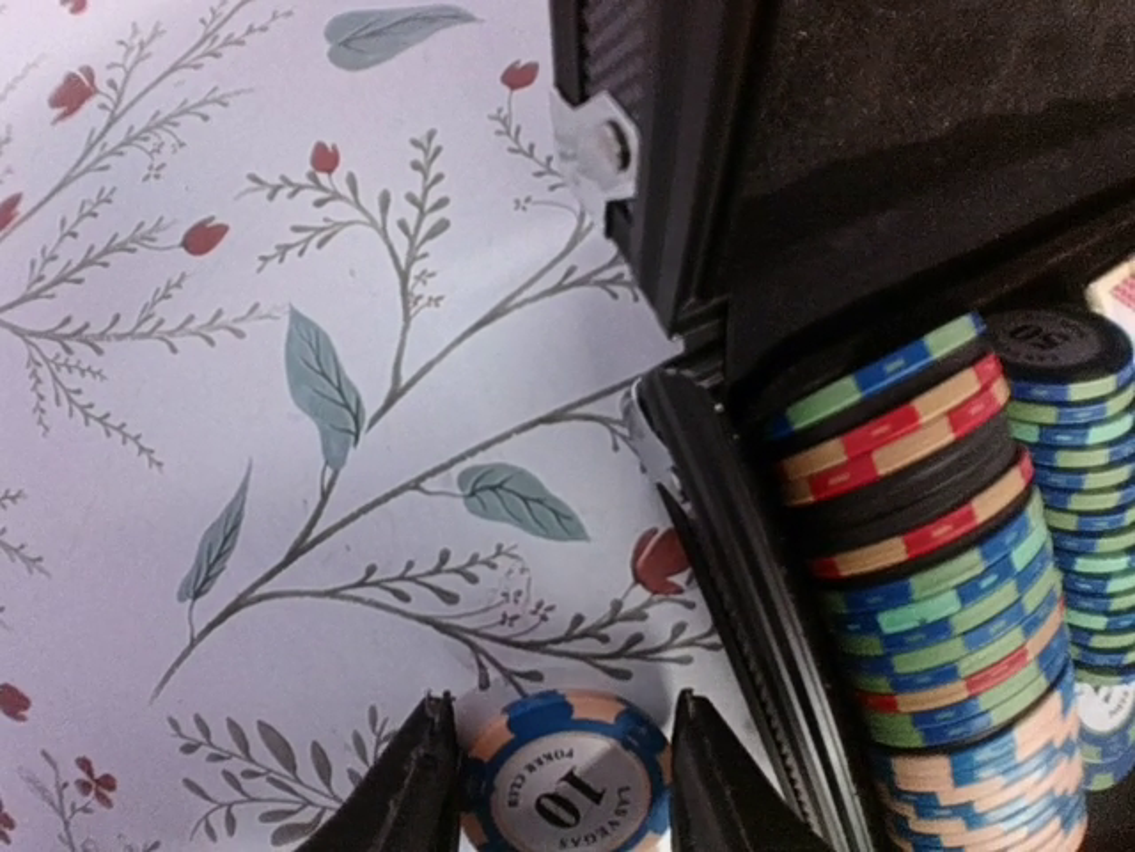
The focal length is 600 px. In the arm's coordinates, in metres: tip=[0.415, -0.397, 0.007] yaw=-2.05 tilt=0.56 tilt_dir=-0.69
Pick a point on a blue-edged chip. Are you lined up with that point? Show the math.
Blue-edged chip: pixel (564, 773)
Spot straight below the gripper: (564, 723)
Offset right in the image ≈ 0.000 m
Offset up in the image ≈ -0.007 m
Image right, in the arm's axes = (cos(yaw), sin(yaw)) = (cos(-2.05), sin(-2.05)) = (-0.461, -0.887)
Image up, in the arm's axes = (-sin(yaw), cos(yaw)) = (0.887, -0.461)
Move = offset right × image right + offset up × image up = 0.000 × (-0.461, -0.887) + (-0.007) × (0.887, -0.461) = (-0.006, 0.003) m
Target = tip + move = (0.415, -0.397) + (-0.006, 0.003) = (0.409, -0.394) m
Length of the move = √((-0.006)² + 0.003²) = 0.007 m
Lined up (within 0.02 m)? 0.007 < 0.02, so yes
